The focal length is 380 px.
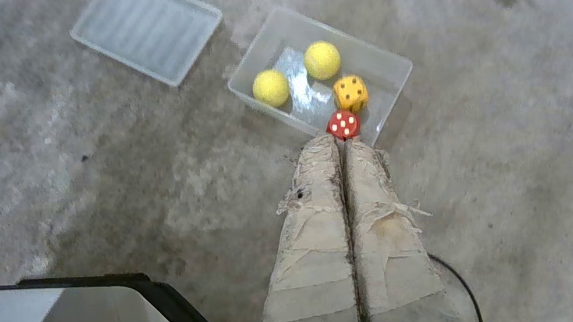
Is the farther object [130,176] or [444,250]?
[130,176]

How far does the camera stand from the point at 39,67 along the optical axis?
2.596 feet

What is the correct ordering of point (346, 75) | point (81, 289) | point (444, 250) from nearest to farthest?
point (81, 289) < point (444, 250) < point (346, 75)

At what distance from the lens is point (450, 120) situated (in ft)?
2.139

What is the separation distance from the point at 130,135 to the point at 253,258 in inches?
13.09

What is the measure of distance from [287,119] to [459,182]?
12.39 inches

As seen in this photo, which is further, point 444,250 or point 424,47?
point 424,47

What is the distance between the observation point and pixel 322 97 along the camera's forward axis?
2.278 ft

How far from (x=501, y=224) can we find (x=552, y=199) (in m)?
0.098

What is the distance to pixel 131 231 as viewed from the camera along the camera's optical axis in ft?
2.221

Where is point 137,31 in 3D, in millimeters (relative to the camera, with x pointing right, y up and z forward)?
(-302, 262, 782)

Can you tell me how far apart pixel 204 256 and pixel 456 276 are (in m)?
0.421

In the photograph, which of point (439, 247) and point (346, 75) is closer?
point (439, 247)

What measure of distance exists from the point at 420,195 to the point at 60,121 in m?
0.693

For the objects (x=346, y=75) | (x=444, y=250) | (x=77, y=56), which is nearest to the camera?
(x=444, y=250)

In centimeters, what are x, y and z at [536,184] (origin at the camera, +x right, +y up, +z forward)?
(42.2, -4.0, 60.6)

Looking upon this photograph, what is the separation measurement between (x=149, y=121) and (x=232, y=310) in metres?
0.380

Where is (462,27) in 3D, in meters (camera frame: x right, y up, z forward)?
(0.332, 0.253, 0.696)

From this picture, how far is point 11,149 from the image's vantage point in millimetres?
751

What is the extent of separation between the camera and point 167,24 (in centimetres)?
77.7

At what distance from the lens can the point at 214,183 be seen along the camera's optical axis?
680mm

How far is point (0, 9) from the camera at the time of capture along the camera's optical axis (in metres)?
0.843

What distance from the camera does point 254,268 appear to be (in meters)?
0.632
